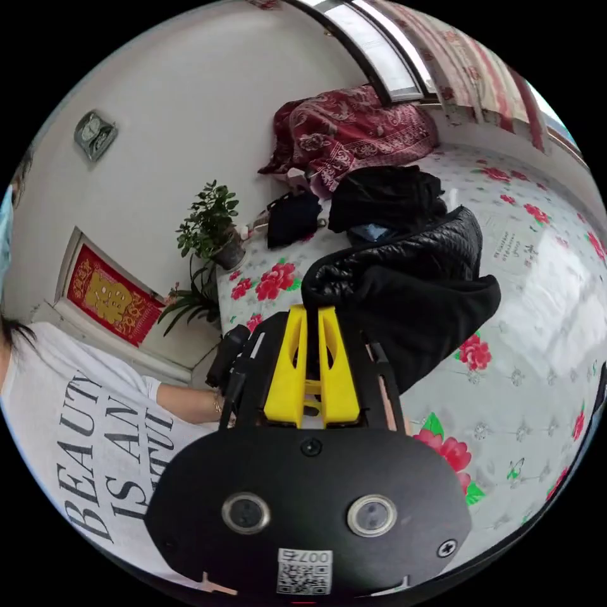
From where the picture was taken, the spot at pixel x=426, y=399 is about 324 mm away.
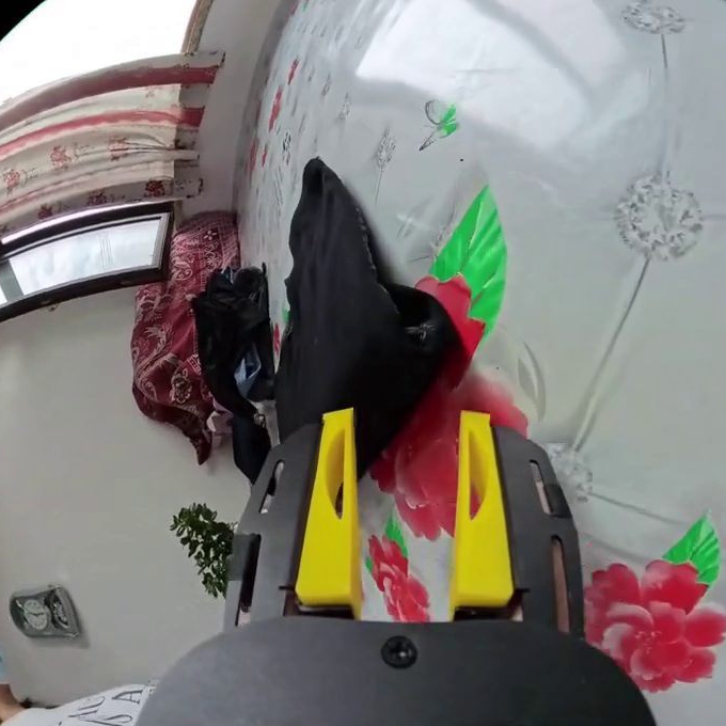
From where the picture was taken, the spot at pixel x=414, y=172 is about 236 mm away.
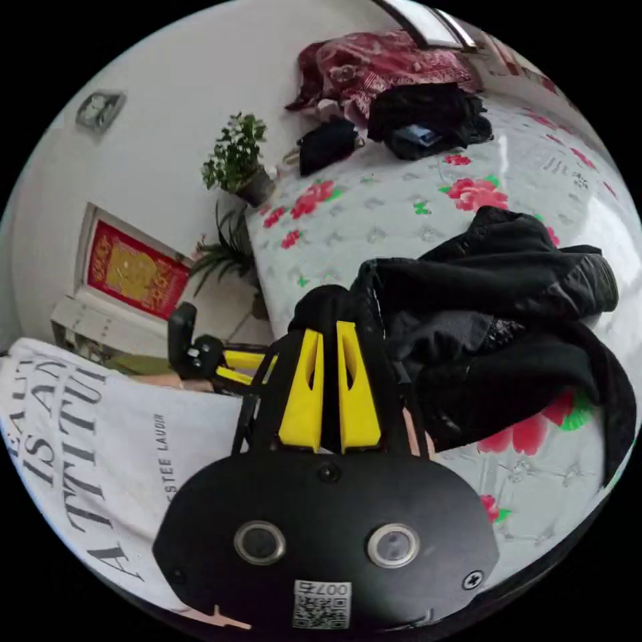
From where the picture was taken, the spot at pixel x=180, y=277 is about 1608 mm away.
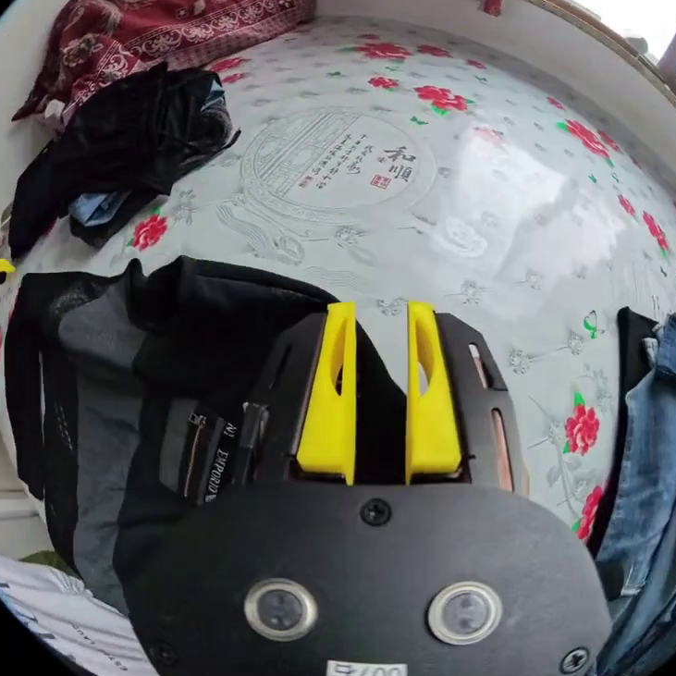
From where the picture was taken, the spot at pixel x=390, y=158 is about 457 mm away.
